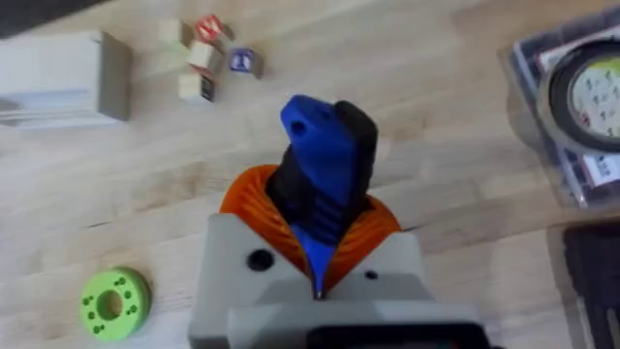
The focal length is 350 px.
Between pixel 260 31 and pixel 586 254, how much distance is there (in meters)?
0.45

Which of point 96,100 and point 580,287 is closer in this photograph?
point 580,287

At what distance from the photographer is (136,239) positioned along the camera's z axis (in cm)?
47.8

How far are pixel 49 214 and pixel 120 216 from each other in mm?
113

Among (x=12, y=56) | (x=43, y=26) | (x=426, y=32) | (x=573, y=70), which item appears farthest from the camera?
(x=43, y=26)

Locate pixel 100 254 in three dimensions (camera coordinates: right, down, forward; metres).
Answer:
(-0.293, 0.116, 0.485)

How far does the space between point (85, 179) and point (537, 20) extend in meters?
0.62

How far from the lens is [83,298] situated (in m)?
0.46

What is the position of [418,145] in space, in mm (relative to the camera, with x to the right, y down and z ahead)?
(126, -29, 429)

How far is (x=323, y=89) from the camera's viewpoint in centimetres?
45.4

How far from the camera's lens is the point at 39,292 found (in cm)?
49.4

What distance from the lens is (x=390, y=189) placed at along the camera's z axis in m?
0.43

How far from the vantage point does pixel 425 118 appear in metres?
0.43

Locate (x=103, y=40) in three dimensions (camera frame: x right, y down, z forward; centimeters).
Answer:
(-27.4, -16.8, 46.0)

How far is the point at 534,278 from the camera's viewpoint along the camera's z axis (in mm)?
394

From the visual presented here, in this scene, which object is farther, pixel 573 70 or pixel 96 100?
pixel 96 100

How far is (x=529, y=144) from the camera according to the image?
1.338ft

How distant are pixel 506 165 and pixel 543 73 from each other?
0.348 feet

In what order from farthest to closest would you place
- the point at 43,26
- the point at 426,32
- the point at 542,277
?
1. the point at 43,26
2. the point at 426,32
3. the point at 542,277

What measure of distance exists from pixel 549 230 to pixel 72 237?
61.1cm

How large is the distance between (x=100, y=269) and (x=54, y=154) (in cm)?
18.2

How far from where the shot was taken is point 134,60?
506 mm

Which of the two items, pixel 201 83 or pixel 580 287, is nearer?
pixel 580 287
